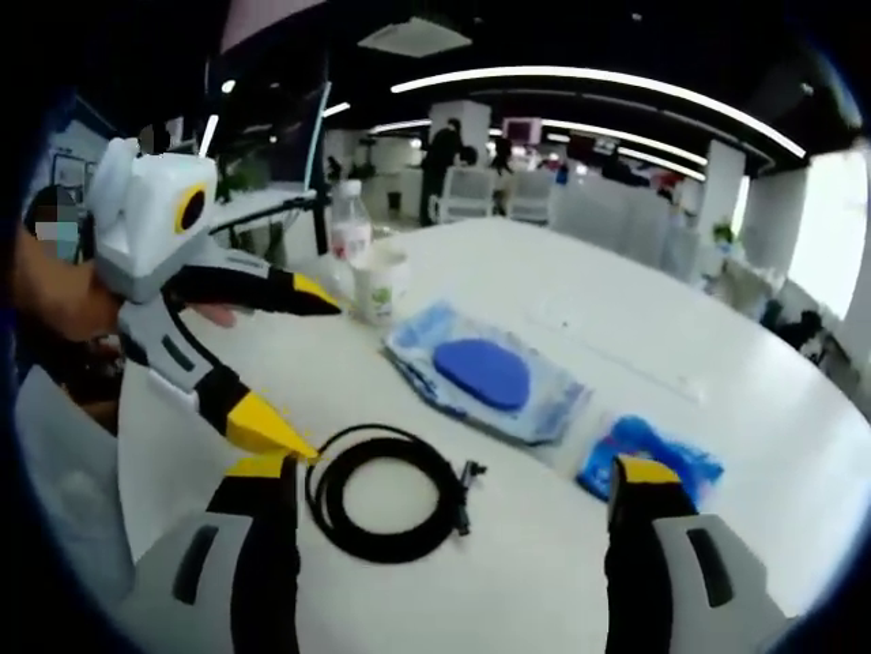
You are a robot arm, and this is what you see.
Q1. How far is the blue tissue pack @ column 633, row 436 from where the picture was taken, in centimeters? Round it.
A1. about 20 cm

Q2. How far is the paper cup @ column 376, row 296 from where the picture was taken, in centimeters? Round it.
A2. about 34 cm

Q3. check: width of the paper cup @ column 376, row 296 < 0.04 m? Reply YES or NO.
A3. NO

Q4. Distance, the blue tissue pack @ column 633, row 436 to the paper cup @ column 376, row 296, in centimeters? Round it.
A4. about 31 cm

